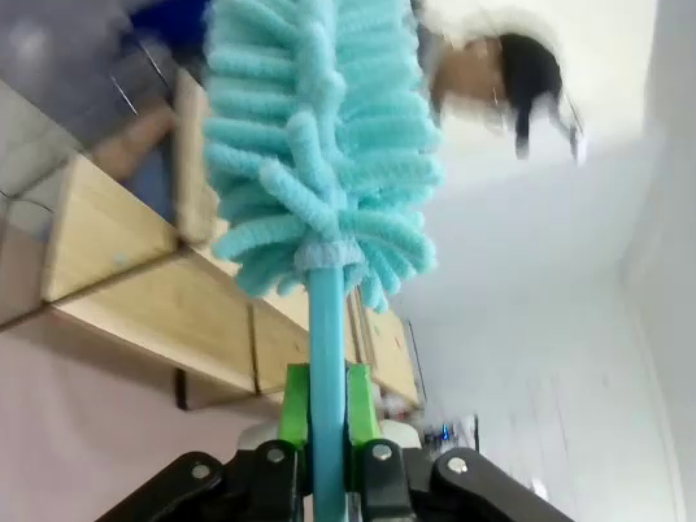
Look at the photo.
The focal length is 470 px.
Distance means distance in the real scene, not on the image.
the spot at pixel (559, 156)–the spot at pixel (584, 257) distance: 4 ft
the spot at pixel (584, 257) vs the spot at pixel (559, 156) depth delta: 3 ft
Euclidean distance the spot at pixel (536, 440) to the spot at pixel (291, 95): 12 ft
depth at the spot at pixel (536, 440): 10 ft
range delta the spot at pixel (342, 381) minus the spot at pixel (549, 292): -11 ft
